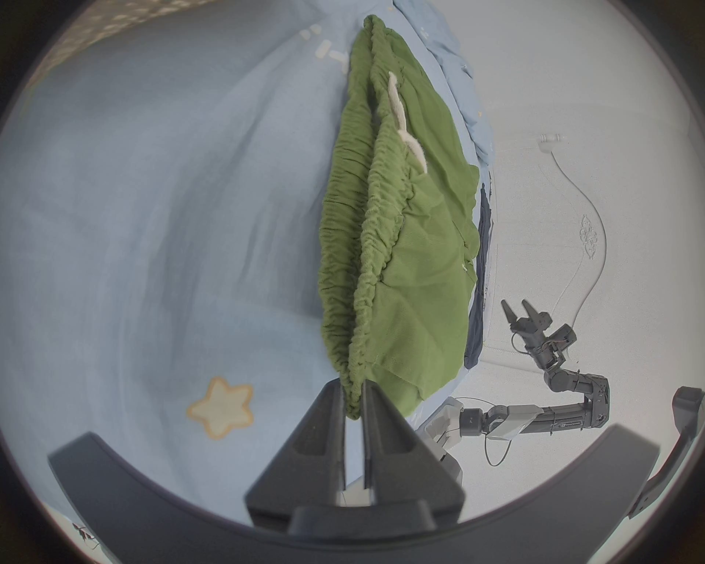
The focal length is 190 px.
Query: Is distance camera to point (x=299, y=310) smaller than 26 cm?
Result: yes
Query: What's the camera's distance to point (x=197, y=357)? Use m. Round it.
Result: 0.06
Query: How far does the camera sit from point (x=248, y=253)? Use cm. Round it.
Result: 8
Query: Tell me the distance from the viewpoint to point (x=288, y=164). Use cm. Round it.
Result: 9
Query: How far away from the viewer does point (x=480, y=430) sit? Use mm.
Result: 383
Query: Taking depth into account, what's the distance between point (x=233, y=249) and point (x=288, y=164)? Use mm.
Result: 53
